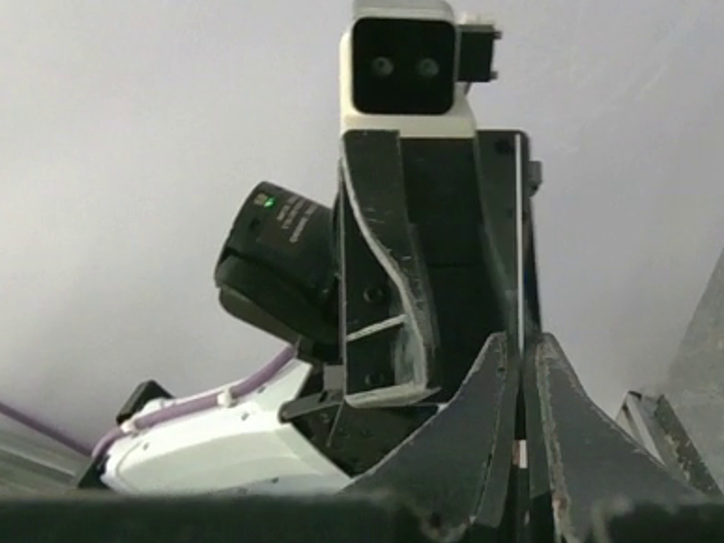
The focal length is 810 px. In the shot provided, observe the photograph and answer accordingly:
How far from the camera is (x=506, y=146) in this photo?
0.300m

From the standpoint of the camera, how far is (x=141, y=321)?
0.872 m

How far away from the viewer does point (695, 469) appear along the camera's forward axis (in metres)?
0.572

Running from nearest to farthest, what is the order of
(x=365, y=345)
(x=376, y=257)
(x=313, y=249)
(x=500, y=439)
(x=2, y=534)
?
1. (x=2, y=534)
2. (x=500, y=439)
3. (x=376, y=257)
4. (x=365, y=345)
5. (x=313, y=249)

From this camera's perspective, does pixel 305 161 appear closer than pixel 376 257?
No

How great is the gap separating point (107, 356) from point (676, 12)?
2.168ft

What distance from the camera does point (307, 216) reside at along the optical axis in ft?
1.282

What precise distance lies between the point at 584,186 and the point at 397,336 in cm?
54.6

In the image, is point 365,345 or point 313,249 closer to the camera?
point 365,345

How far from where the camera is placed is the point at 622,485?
77 millimetres

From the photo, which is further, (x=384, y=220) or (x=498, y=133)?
(x=498, y=133)

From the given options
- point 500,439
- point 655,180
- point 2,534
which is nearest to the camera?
point 2,534

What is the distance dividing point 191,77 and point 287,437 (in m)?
0.461

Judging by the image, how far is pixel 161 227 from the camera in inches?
33.40

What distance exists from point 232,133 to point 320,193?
0.100 m

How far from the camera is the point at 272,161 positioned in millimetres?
818

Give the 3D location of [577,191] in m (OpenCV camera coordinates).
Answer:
(0.212, -0.079, 0.775)

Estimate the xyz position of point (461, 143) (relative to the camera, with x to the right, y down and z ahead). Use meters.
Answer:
(0.039, -0.050, 0.316)

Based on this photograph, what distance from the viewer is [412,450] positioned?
92mm

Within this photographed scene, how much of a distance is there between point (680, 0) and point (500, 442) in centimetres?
74.7

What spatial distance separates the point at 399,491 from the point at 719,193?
76.4 centimetres

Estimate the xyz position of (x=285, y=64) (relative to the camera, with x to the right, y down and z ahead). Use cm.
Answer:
(-6.9, -19.7, 79.7)

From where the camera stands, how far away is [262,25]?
79.3 cm
